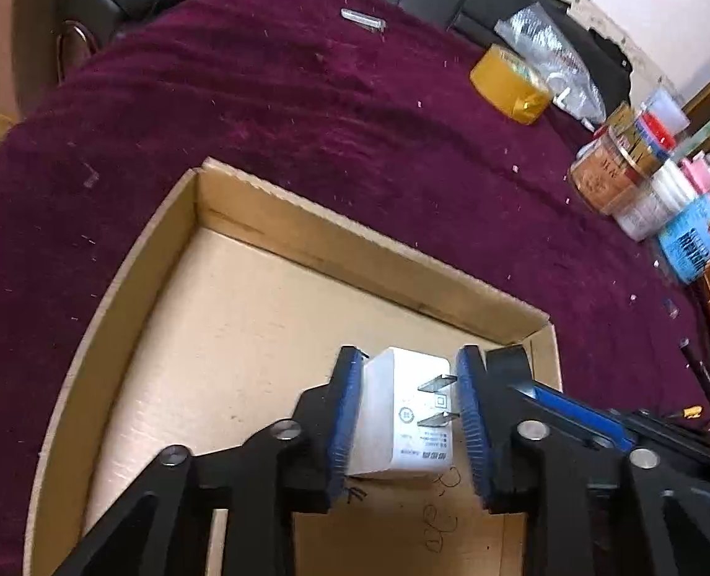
**Distance of pixel <649, 41> from the lens, in centimetres? Round it.**
102

**Distance of pixel <211, 135> from the lens, in centimetres? Round it.**
20

**Distance of pixel <101, 403> from the lens, in centimetres? Round it.**
11

**Distance of pixel <246, 393> from the lens, in centimetres? Round it.**
15

**Distance of pixel <438, 131> from the lens, in centimetres? Round it.**
31

**Distance of pixel <333, 138> from the lens, in centimetres? Round it.**
24

**Report the depth value at pixel <639, 249>. Use centimetres. Round it.**
40

